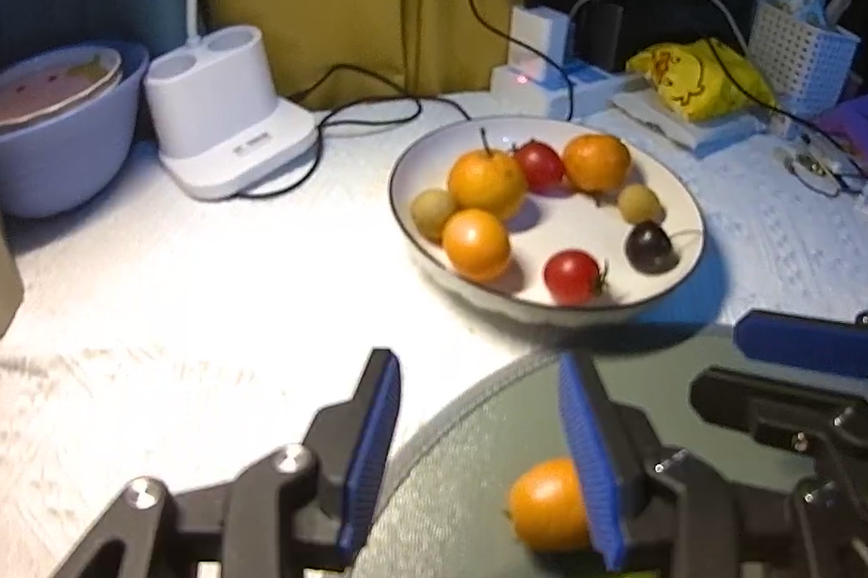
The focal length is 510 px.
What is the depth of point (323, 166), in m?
0.326
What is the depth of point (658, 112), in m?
0.397
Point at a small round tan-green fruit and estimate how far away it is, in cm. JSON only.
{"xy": [431, 210], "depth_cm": 25.3}
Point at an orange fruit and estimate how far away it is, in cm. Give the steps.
Position in the image: (477, 244)
Opposite edges: (460, 212), (496, 277)
Apparent span = sqrt((496 - 460)^2 + (277 - 212)^2) = 74 px
Physical span: about 3.5 cm
Depth = focal length * physical span / apparent span = 510 * 3.5 / 74 = 24.1 cm
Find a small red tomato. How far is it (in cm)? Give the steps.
Position in the image: (573, 277)
Opposite edges: (543, 278), (606, 278)
Apparent span = 606 - 543 = 63 px
Physical span: about 2.9 cm
Depth = focal length * physical span / apparent span = 510 * 2.9 / 63 = 23.5 cm
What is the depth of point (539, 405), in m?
0.201
